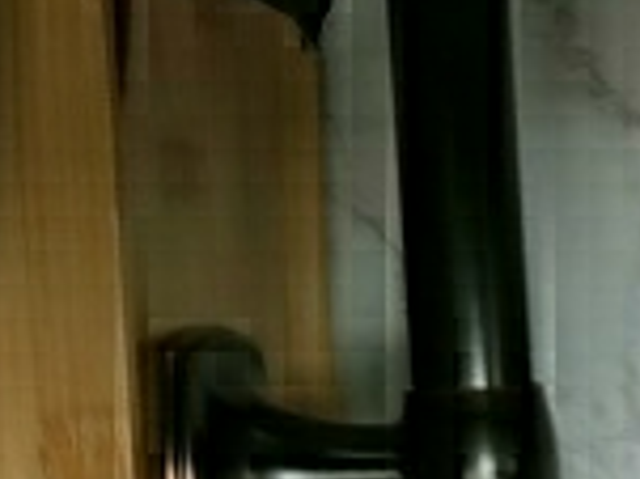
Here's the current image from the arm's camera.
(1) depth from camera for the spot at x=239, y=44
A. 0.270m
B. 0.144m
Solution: A
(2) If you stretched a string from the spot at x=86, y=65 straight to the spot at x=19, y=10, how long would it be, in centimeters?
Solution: 1.3cm.
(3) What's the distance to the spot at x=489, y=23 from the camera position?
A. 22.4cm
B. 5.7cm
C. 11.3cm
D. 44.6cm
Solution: A
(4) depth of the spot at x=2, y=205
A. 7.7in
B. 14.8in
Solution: A
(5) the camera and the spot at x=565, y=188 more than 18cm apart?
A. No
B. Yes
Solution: B
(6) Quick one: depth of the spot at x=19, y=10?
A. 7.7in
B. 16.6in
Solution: A
